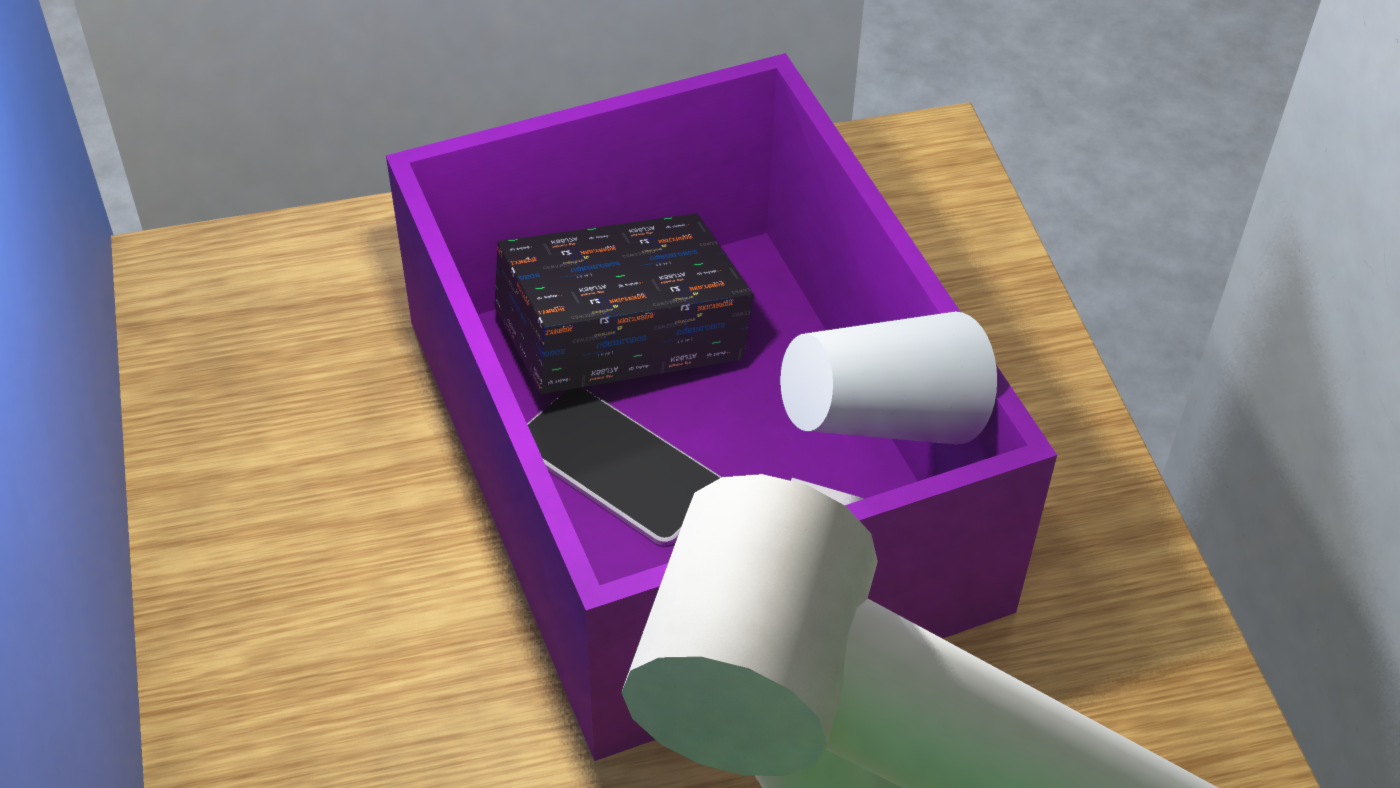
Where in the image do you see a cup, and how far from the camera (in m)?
(893, 379), 1.111 m

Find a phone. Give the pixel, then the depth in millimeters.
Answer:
(619, 463), 1306 millimeters

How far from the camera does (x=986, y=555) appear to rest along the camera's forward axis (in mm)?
1170

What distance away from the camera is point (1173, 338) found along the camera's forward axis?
2643 millimetres

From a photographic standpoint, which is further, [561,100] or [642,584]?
[561,100]

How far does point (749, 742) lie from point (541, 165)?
2.035ft

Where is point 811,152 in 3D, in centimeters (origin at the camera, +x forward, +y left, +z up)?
(132.2, -7.9, 17.2)

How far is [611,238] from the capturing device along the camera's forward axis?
1.360 meters

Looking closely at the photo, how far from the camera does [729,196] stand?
142.0 centimetres

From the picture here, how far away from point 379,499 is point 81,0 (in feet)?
2.098

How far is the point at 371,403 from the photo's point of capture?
1.352 metres

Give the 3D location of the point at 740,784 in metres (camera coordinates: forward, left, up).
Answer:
(1.158, -0.025, -0.243)

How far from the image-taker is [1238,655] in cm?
122.4

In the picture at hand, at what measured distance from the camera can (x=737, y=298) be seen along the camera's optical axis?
4.335ft

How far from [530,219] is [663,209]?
0.108m

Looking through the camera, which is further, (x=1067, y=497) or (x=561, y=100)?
(x=561, y=100)

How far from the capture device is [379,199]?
4.886 feet

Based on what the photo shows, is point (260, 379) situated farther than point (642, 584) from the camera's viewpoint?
Yes

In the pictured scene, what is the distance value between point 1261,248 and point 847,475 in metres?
0.674
